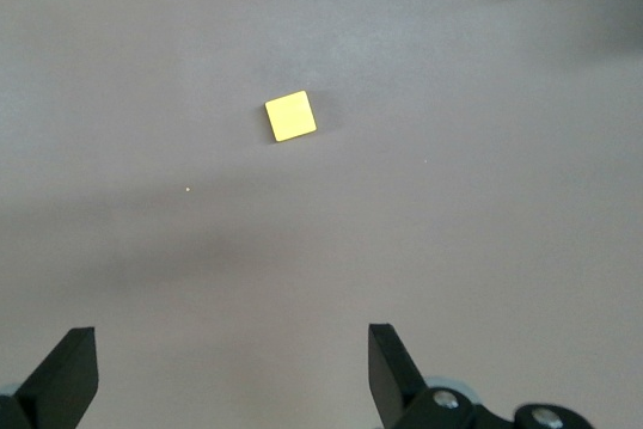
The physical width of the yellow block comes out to 54 mm.
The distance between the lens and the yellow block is 556 mm.
